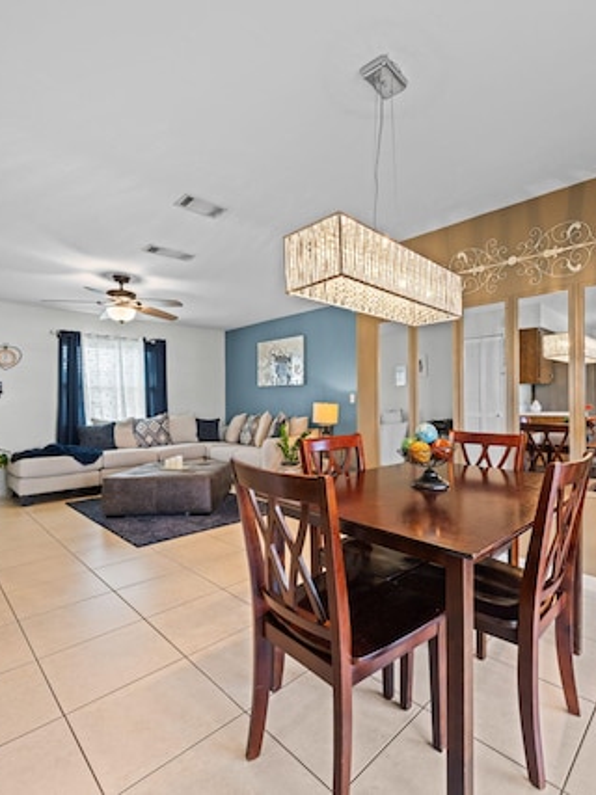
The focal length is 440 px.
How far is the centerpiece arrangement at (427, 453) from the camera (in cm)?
198.8
